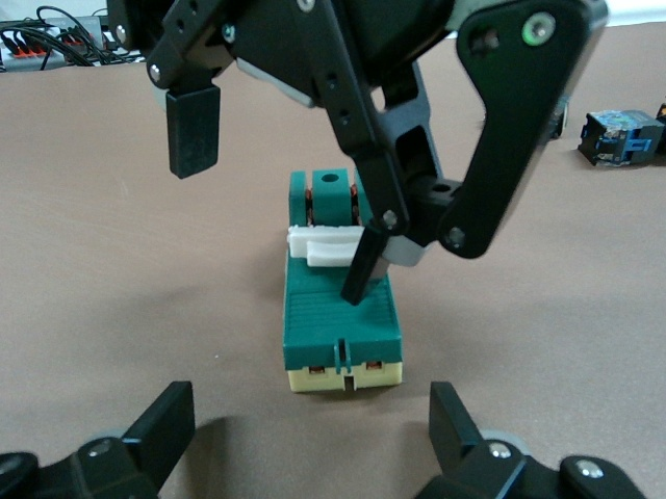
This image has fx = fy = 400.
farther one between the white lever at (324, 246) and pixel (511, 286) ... Pixel (511, 286)
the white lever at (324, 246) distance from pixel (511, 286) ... 0.102 m
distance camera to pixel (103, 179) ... 0.318 m
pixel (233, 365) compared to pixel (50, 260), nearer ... Pixel (233, 365)
